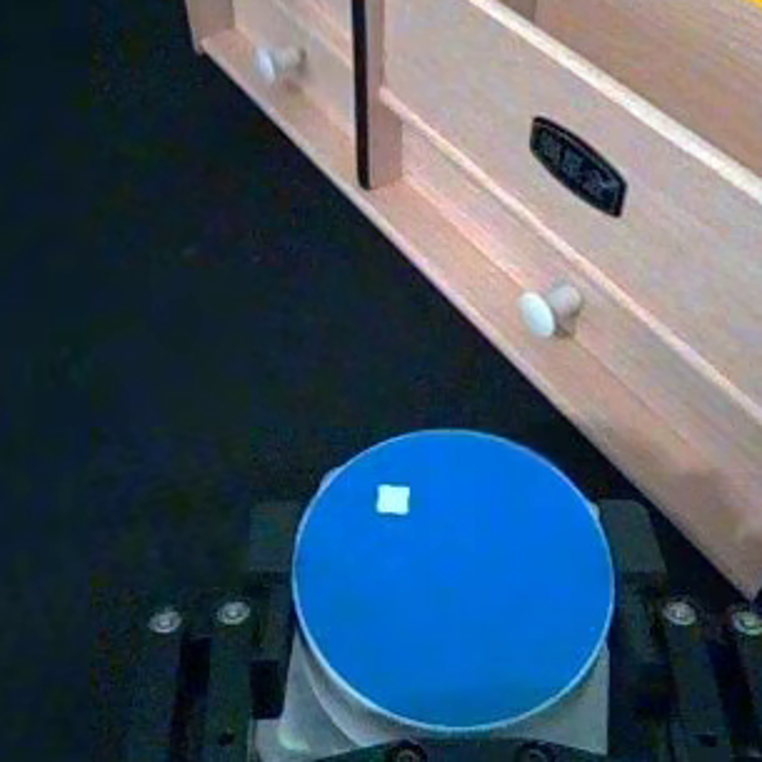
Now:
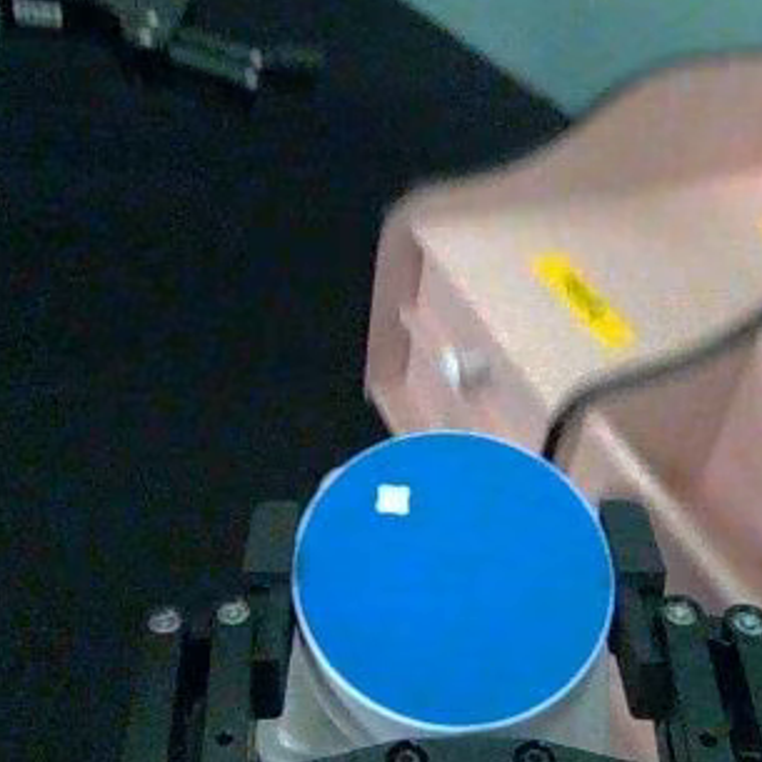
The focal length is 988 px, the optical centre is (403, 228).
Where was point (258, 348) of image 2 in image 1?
[77, 35]
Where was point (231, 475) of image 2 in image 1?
[66, 147]
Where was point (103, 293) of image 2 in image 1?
out of view
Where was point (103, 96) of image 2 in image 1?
out of view
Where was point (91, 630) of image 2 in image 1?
out of view
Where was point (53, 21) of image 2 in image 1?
out of view
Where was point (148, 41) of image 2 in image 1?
out of view
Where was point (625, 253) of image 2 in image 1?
out of view
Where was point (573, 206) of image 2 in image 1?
out of view
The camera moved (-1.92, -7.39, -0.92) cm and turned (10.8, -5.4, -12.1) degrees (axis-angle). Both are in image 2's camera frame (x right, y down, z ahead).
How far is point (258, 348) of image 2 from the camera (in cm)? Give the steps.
Same point in image 1: (77, 35)
Lens distortion: small
With the camera's turn undone = (77, 35) rotated by (-10.8, 5.4, 12.1) degrees = (209, 174)
Parallax in y = 174 − 348 = -174 px
Pixels from centre = 174 − 228 = -54 px
Depth = (focal length × move down − pixels from centre × move ahead) ÷ parallax = (988 × (-7.39) − (-54) × (-0.92)) ÷ (-174) = (-7301.32 − 49.68) ÷ (-174) = -7351 ÷ (-174) = 42.2 cm
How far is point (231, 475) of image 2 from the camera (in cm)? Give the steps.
Same point in image 1: (66, 147)
Lens distortion: small
With the camera's turn undone = (66, 147) rotated by (-10.8, 5.4, 12.1) degrees = (172, 275)
Parallax in y = 275 − 475 = -200 px
Pixels from centre = 275 − 228 = 47 px
Depth = (focal length × move down − pixels from centre × move ahead) ÷ parallax = (988 × (-7.39) − 47 × (-0.92)) ÷ (-200) = (-7301.32 − (-43.24)) ÷ (-200) = -7258.08 ÷ (-200) = 36.3 cm
